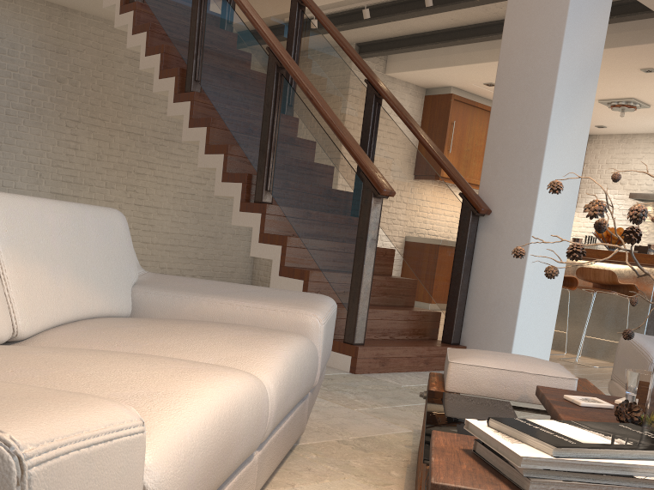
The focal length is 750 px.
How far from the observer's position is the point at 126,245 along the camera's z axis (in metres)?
2.70

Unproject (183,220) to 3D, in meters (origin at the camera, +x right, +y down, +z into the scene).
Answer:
(-1.83, -0.29, 9.72)

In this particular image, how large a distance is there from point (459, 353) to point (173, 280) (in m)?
1.13

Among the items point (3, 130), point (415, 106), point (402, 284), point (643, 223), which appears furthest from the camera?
point (643, 223)

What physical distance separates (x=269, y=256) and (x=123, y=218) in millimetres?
2204

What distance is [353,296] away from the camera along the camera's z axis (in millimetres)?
4315

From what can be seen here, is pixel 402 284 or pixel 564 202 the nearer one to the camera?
pixel 564 202

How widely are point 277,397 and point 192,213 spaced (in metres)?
8.15

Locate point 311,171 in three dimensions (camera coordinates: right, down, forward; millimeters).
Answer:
(-98, -441, 4745)

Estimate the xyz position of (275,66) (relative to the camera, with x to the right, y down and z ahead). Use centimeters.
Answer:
(-33, -111, 503)

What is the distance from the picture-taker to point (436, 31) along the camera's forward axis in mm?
8444

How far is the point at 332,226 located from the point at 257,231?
0.69 metres

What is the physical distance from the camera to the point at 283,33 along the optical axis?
21.4ft

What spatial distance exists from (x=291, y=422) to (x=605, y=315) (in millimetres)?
4841

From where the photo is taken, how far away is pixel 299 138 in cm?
485

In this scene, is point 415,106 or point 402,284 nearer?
point 402,284

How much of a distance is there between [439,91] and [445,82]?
283 mm

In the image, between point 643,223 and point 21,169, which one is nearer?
point 21,169

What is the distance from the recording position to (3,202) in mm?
1986

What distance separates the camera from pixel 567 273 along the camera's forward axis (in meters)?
6.74

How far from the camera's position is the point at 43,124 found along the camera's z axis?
8.49 m

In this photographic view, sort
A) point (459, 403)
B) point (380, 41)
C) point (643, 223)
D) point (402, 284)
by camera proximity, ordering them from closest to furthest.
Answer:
point (459, 403)
point (402, 284)
point (380, 41)
point (643, 223)

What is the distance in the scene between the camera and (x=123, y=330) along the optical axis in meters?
2.06
